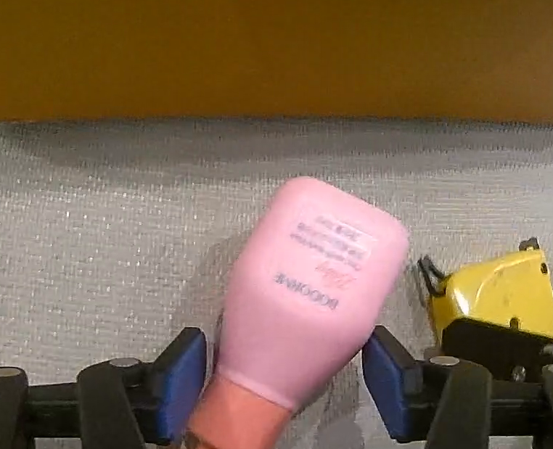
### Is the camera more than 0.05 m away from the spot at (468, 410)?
yep

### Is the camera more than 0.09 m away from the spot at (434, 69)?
yep

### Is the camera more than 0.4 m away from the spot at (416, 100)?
nope

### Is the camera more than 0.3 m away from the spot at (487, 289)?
nope

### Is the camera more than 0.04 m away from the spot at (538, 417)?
yep

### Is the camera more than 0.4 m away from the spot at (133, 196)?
nope

